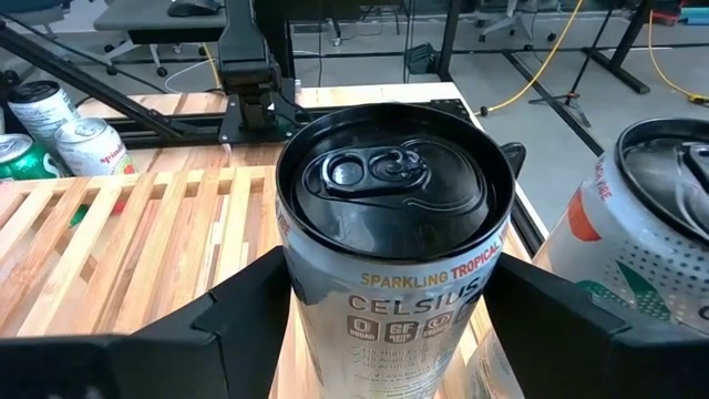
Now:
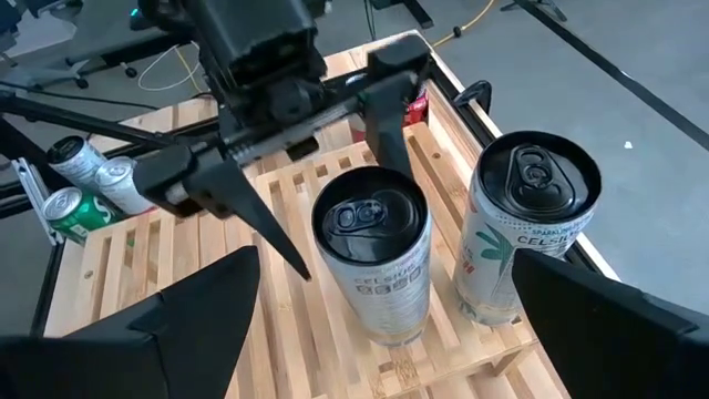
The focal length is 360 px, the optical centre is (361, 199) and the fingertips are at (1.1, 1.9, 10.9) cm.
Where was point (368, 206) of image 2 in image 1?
[393, 158]
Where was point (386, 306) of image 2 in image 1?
[382, 372]
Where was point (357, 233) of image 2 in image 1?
[362, 200]
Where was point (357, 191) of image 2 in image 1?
[373, 136]
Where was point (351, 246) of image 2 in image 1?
[346, 223]
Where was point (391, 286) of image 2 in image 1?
[412, 329]
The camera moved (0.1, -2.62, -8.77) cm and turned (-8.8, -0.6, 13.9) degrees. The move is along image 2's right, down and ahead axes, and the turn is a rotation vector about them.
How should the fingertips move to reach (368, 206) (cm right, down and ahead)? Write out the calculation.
In image 1: (393, 158)
Lens distortion: small
Without the rotation = (393, 158) rotated by (8.8, 0.6, -13.9) degrees = (380, 94)
Disparity in y = 94 - 206 = -112 px
Pixels from centre = 94 - 199 = -105 px
Depth = (focal length * move down - pixels from centre * move ahead) / disparity = (360 * (-2.62) - (-105) * (-8.77)) / (-112) = (-943.2 - 920.85) / (-112) = -1864.05 / (-112) = 16.6 cm
Right of the camera = (x - centre x) * depth / focal length = (368 - 361) * 16.6 / 360 = 0.3 cm
Down from the camera = (y - centre y) * depth / focal length = (206 - 199) * 16.6 / 360 = 0.3 cm
Offset = (right, down, depth) - fingertips = (0.3, 0.3, 16.6) - (1.1, 1.9, 10.9) = (-0.8, -1.6, 5.7) cm
Between the fingers? no
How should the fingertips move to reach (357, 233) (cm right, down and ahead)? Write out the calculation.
In image 1: (362, 200)
Lens distortion: small
Without the rotation = (362, 200) rotated by (8.8, 0.6, -13.9) degrees = (359, 144)
Disparity in y = 144 - 233 = -89 px
Pixels from centre = 144 - 199 = -55 px
Depth = (focal length * move down - pixels from centre * move ahead) / disparity = (360 * (-2.62) - (-55) * (-8.77)) / (-89) = (-943.2 - 482.35) / (-89) = -1425.55 / (-89) = 16.0 cm
Right of the camera = (x - centre x) * depth / focal length = (357 - 361) * 16.0 / 360 = -0.2 cm
Down from the camera = (y - centre y) * depth / focal length = (233 - 199) * 16.0 / 360 = 1.5 cm
Offset = (right, down, depth) - fingertips = (-0.2, 1.5, 16.0) - (1.1, 1.9, 10.9) = (-1.3, -0.4, 5.1) cm
Between the fingers? no
